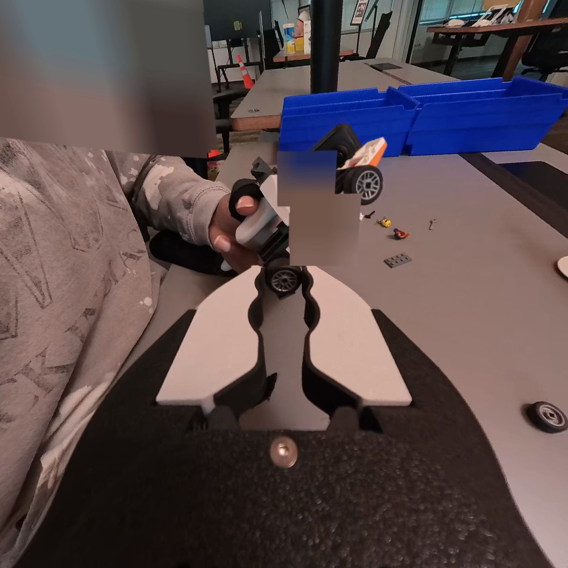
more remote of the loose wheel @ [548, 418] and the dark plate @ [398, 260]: dark plate
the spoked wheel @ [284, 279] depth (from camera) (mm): 137
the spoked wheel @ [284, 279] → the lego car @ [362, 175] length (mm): 71
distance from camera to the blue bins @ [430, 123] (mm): 504
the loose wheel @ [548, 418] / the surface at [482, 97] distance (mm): 796
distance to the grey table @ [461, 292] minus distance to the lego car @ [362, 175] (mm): 149
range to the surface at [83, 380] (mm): 205
